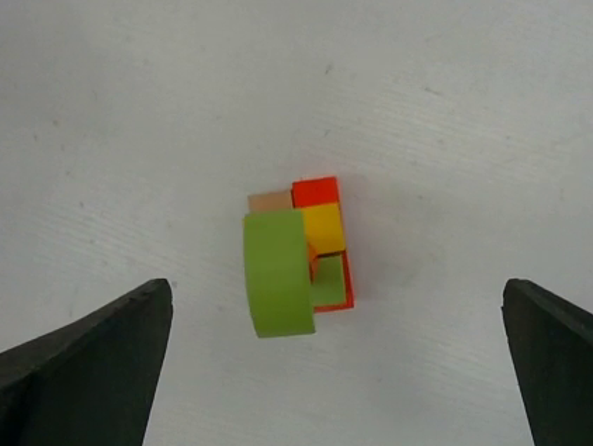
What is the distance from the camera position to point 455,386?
1.063ft

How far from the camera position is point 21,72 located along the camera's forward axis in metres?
0.330

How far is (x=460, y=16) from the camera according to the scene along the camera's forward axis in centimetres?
29.7

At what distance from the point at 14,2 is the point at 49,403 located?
0.307m

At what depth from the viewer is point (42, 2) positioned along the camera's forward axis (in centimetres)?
32.5

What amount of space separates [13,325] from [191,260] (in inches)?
4.64

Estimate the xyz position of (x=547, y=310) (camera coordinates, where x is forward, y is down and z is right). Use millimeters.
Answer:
(114, 19, 54)

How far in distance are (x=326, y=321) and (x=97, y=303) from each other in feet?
0.457

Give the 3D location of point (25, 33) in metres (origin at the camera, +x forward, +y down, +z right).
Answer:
(0.327, -0.109, -0.155)

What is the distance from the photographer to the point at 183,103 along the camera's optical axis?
12.80 inches

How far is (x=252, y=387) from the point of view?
1.110ft

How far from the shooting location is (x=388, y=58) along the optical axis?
0.317 metres

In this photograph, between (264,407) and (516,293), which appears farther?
(264,407)

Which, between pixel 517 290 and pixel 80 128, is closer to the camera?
pixel 517 290

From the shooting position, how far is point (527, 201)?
31.3 centimetres

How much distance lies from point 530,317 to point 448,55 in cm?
22.7

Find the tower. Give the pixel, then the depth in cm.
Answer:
[295,260], 21.3 cm

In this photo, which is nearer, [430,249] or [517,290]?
[517,290]
